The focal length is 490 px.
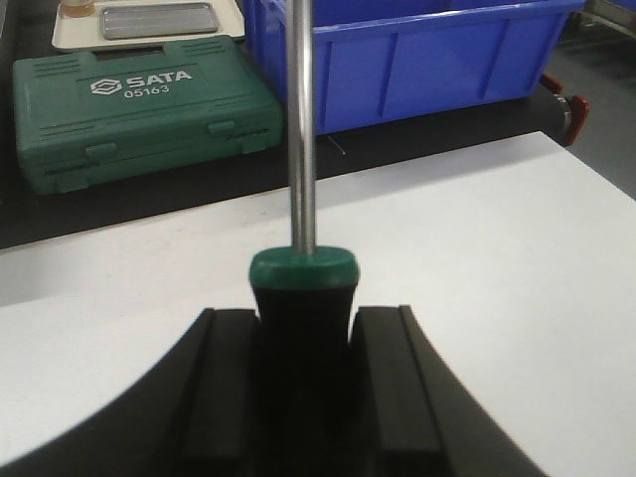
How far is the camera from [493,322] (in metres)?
0.563

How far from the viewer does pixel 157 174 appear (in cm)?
67.6

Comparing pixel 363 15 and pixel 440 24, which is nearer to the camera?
pixel 440 24

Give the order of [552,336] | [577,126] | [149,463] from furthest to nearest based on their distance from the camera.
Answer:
[577,126], [552,336], [149,463]

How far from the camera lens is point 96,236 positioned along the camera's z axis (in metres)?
0.637

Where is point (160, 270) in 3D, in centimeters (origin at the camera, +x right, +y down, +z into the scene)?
(-17.8, 6.7, 60.0)

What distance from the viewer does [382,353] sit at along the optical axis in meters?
0.091

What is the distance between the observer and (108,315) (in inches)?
21.61

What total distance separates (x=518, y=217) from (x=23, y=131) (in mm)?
661

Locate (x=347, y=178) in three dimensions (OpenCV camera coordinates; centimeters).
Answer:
(6.1, -5.7, 74.9)

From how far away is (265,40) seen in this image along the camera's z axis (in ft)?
2.605

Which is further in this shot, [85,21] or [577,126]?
[85,21]

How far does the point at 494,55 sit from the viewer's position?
0.771 metres

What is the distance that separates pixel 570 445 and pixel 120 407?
0.508 meters

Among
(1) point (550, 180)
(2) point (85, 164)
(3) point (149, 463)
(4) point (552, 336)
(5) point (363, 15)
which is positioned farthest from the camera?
(5) point (363, 15)

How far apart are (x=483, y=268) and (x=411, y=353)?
22.39 inches

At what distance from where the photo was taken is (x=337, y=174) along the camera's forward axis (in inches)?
29.56

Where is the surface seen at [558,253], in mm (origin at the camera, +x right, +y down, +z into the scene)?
(328, 50, 647)

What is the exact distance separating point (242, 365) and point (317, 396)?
2.7 centimetres

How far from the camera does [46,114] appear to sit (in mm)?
637

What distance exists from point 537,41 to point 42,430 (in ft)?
2.743

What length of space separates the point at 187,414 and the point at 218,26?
3.452 feet

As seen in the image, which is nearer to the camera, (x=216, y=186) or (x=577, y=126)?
(x=216, y=186)
